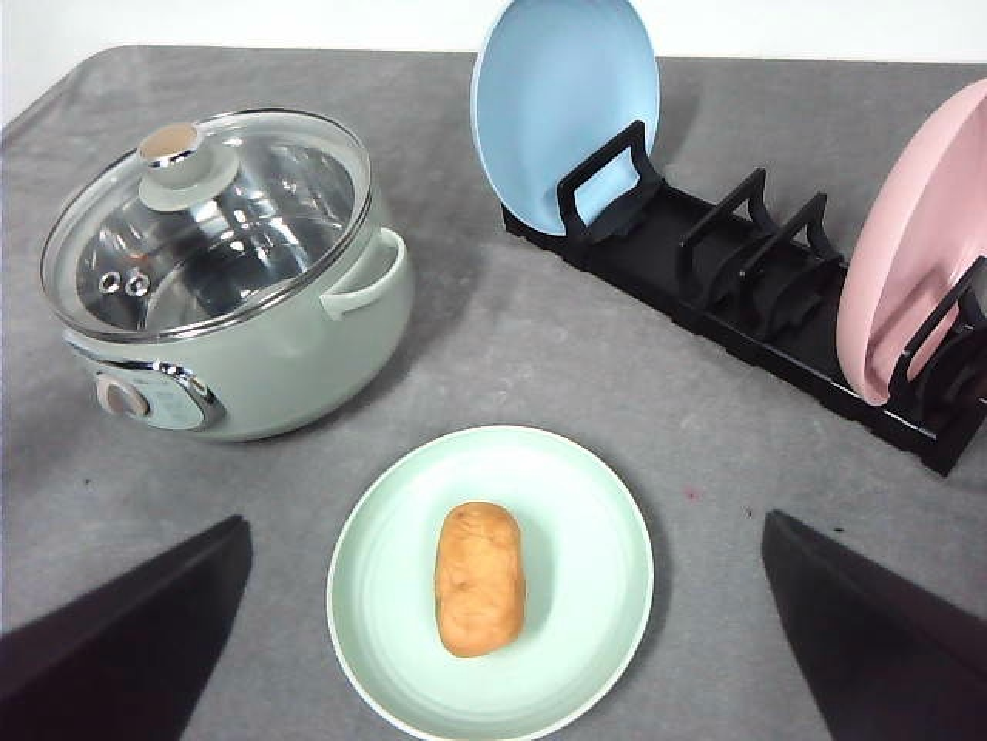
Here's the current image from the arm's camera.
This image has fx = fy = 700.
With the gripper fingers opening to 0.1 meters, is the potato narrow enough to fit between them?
Yes
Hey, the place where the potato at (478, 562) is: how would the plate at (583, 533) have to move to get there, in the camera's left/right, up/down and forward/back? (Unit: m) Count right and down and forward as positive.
-0.066, 0.004, -0.053
